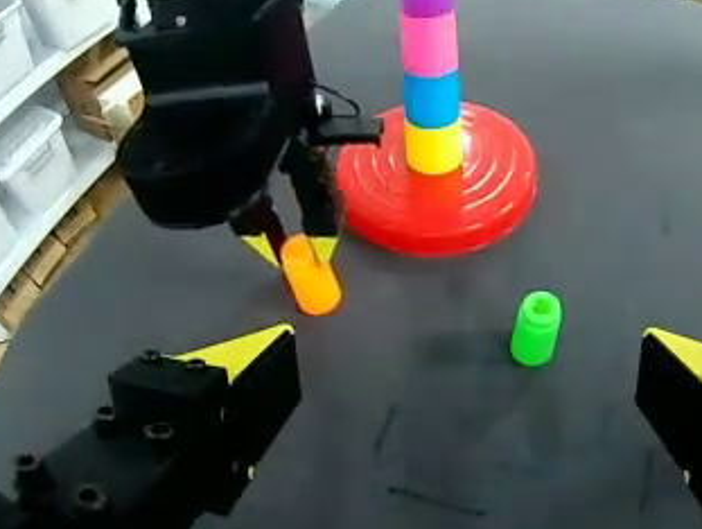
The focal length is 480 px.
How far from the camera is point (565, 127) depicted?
0.431m

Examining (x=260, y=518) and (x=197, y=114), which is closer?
(x=197, y=114)

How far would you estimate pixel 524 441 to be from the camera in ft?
0.870

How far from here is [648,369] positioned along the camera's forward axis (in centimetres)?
10.6

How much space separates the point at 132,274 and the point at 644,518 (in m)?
0.448

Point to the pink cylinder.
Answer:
(427, 48)

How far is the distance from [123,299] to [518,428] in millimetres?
350

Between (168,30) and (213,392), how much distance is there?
0.481ft

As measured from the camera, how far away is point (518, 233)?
14.30 inches

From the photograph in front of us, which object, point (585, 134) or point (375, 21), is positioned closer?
point (585, 134)

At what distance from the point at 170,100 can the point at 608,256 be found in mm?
316

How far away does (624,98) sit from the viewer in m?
0.446

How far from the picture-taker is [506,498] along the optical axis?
24.7 centimetres

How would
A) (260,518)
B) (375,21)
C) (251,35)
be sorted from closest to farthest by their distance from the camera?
(251,35) → (260,518) → (375,21)

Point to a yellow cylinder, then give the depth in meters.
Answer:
(432, 148), 0.365 meters

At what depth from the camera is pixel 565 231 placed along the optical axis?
352 millimetres

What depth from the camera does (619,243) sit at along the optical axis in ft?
1.088

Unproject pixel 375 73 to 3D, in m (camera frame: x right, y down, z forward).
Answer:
(0.024, -0.238, 0.567)

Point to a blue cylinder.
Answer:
(432,98)

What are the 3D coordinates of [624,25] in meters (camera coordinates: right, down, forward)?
(0.396, -0.353, 0.556)
